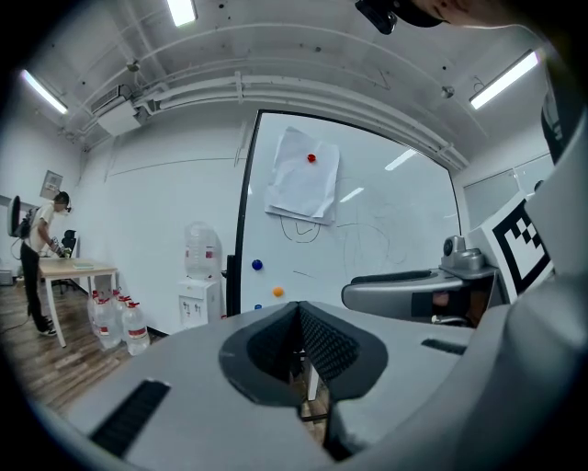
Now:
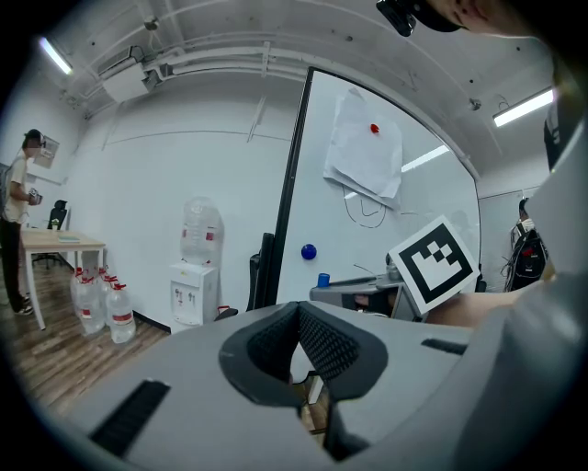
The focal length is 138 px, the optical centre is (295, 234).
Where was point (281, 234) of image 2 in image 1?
[238, 256]
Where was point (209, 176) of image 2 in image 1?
[204, 201]
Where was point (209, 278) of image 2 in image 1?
[211, 290]
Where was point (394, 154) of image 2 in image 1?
[329, 176]
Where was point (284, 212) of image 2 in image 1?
[240, 241]
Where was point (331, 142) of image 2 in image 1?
[269, 183]
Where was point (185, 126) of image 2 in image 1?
[177, 156]
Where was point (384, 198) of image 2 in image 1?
[316, 218]
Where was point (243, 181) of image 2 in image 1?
[233, 203]
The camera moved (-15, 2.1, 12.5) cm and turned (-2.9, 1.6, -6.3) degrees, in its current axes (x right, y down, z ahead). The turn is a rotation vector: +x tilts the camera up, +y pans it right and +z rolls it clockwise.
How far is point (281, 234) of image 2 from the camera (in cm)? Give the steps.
Match in image 1: (238, 256)
Lens distortion: small
Without the rotation = (238, 256) rotated by (2.9, -1.6, 6.3) degrees = (232, 243)
Disparity in x = 232 - 281 = -49 px
Pixels from centre = 232 - 295 = -63 px
Depth = (focal length * move right - pixels from centre * move ahead) / disparity = (138 * (-15) - (-63) * 12.5) / (-49) = (-2070 - (-787.5)) / (-49) = -1282.5 / (-49) = 26.2 cm
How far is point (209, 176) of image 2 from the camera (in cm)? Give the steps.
Match in image 1: (204, 201)
Lens distortion: too large to triangulate
Depth by eye: about 110.1 cm
